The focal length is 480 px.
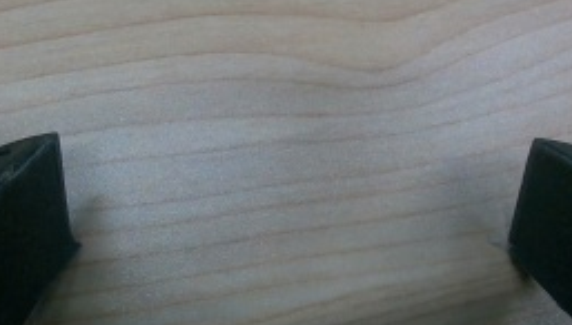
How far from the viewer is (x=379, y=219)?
10.6 cm

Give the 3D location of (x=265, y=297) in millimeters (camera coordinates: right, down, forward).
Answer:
(-4, 27, 98)

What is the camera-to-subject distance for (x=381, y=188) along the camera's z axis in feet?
0.358

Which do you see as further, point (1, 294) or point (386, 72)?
point (386, 72)

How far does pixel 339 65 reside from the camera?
120mm

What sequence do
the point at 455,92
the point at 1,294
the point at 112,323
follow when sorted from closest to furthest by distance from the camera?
the point at 1,294 → the point at 112,323 → the point at 455,92

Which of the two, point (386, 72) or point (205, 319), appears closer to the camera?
point (205, 319)

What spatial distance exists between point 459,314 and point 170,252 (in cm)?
5.9

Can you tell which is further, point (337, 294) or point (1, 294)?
point (337, 294)

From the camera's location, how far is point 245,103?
0.373ft

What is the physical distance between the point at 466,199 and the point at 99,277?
0.080 meters

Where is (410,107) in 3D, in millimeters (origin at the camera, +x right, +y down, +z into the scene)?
(29, -13, 118)

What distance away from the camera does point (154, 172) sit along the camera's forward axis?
0.105 m

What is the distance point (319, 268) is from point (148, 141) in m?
0.047

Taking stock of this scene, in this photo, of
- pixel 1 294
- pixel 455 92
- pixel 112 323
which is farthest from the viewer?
pixel 455 92

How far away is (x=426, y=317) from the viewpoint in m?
0.099

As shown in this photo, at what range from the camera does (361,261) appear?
0.102 meters

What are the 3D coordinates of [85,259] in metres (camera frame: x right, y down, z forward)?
(-0.041, 0.020, 0.097)

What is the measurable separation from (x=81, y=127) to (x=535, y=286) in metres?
0.103

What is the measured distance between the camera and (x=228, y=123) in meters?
0.111

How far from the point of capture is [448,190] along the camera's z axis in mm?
110

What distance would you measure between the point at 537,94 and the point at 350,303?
0.070m

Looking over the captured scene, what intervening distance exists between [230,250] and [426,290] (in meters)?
0.041
